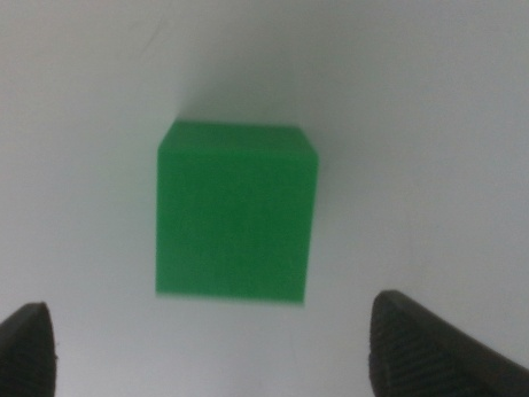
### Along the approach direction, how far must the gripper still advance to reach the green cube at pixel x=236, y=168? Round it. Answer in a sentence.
The axial distance from the jaws to the green cube is 5 cm.

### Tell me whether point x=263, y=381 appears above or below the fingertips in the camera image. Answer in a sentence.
In the camera image, point x=263, y=381 is below the fingertips.

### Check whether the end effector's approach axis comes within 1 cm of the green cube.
nope

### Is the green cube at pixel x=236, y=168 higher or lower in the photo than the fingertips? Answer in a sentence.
The green cube at pixel x=236, y=168 is higher in the photo.

